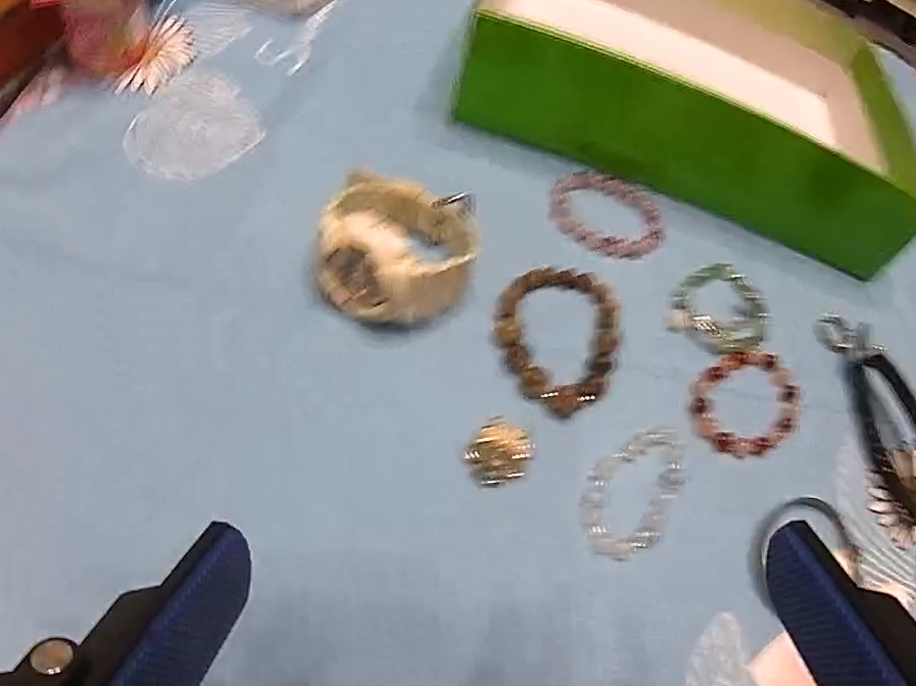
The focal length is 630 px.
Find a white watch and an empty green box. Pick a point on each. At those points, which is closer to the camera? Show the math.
White watch: at (394, 260), depth: about 22.3 cm
Empty green box: at (671, 139), depth: about 29.7 cm
Comparison: 22.3 < 29.7
Closer to the camera: white watch
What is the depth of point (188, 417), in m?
0.211
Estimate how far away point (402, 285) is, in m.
0.226
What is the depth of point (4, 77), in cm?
26.1
